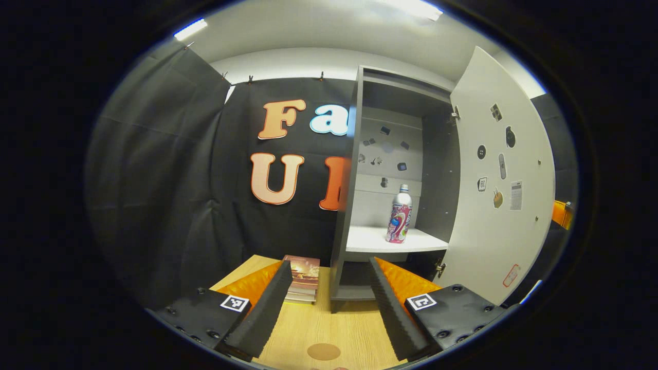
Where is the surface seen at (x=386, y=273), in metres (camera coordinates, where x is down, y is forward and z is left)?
(0.081, 0.113, -0.049)

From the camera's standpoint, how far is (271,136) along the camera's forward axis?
85.0cm

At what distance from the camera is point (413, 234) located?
527mm

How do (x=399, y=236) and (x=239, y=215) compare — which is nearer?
(x=399, y=236)

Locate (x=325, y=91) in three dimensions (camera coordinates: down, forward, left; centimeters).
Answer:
(-67.2, 85.6, 1.3)

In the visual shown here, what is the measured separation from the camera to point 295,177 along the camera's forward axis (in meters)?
0.833

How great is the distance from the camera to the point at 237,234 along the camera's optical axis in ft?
2.805

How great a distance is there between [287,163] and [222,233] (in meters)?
0.628

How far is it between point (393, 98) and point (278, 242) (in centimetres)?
96.4

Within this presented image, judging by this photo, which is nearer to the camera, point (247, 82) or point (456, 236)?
point (456, 236)

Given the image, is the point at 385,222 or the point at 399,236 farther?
the point at 385,222

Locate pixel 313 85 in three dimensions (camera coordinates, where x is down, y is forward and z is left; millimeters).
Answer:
(-738, 858, 86)

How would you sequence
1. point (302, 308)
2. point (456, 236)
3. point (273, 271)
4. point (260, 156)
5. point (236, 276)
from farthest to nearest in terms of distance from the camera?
point (260, 156), point (236, 276), point (302, 308), point (456, 236), point (273, 271)

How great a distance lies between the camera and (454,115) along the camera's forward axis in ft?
1.230

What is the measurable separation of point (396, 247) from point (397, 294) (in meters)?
0.344

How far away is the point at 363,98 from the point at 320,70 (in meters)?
0.623

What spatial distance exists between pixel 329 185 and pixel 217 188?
0.656 m

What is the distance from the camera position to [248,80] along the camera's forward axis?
0.858m

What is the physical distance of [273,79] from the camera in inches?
33.95

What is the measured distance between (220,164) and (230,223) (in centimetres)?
40.0

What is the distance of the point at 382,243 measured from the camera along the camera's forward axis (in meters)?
0.422

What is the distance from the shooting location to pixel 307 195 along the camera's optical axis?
83.1 cm

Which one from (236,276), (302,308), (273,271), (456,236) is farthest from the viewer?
(236,276)
